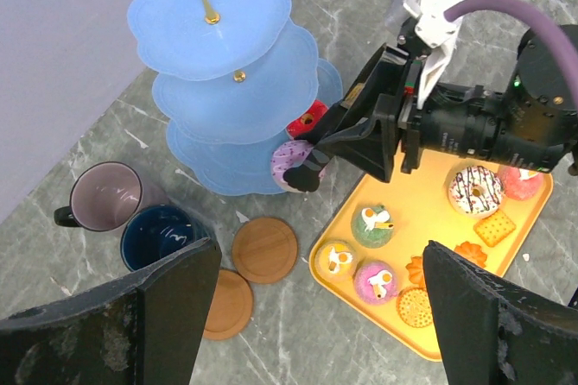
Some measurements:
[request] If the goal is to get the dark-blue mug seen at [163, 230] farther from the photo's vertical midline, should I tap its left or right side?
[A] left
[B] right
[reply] B
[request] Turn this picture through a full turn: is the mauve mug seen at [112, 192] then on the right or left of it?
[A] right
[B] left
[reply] B
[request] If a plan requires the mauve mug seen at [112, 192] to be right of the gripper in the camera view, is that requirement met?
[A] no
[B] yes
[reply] A
